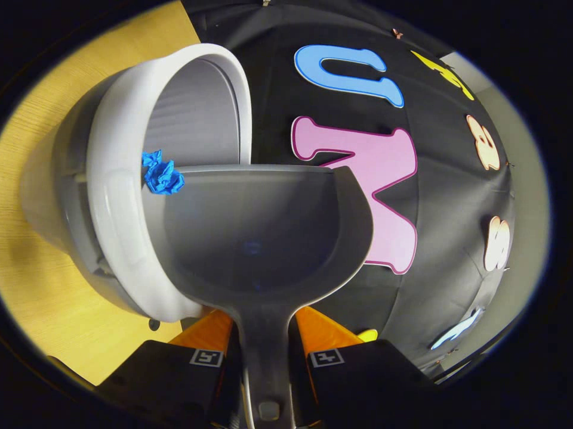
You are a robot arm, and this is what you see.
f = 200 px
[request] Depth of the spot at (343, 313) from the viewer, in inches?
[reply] about 14.0in
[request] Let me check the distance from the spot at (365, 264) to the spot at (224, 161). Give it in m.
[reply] about 0.336m
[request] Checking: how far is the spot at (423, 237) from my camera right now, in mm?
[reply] about 345mm
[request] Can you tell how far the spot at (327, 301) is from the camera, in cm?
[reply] about 36.0cm
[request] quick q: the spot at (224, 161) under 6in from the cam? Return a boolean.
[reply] false
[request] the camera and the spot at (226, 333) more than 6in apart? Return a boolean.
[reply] false
